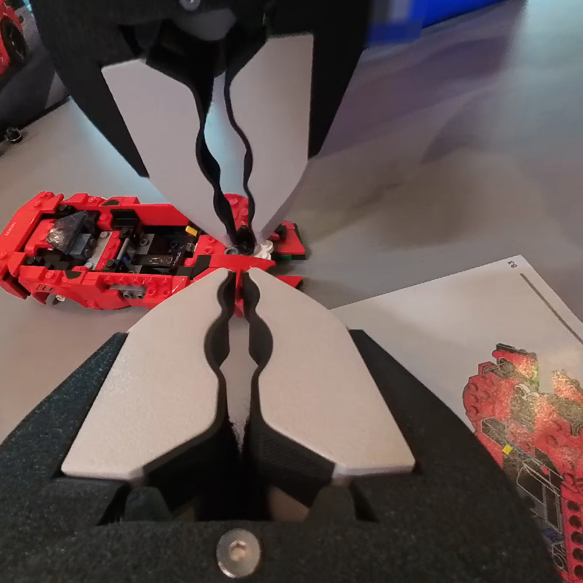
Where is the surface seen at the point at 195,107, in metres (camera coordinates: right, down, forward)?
(-0.032, -0.060, 0.119)

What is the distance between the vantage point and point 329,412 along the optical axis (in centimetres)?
7.6

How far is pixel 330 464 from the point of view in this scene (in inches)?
2.58

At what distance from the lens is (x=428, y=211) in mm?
218

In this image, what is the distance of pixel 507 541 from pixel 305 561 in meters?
0.031

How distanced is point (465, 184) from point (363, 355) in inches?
6.91

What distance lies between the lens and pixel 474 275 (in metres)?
0.192

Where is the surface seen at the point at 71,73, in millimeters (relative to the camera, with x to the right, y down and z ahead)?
(-68, -67, 106)

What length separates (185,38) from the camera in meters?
0.122

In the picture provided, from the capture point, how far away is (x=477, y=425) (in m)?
0.152

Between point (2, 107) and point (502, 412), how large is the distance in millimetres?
425

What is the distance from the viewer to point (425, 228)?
0.211 meters

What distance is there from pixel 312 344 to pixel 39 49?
0.388m

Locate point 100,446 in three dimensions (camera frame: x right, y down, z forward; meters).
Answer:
(-0.036, 0.029, 0.063)

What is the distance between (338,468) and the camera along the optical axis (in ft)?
0.214

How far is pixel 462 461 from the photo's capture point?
2.73 inches
